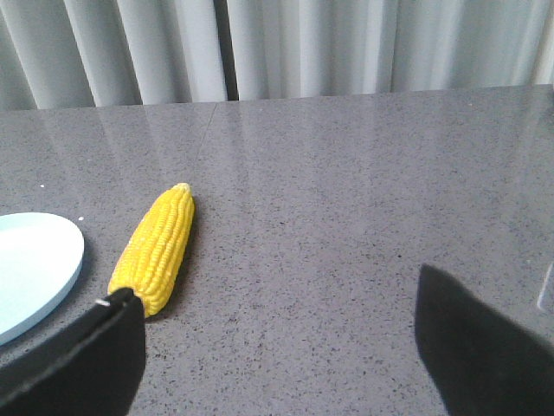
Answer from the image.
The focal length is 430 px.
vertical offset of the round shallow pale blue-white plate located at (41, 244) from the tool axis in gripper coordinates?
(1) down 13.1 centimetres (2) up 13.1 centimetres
1

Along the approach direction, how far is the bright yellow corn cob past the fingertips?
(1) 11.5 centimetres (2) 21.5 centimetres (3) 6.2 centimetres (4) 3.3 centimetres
2

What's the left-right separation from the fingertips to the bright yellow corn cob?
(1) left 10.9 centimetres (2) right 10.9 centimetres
1

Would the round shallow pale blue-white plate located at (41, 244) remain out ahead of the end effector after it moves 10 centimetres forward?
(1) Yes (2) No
1

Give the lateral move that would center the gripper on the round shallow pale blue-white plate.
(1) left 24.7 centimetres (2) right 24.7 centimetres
1

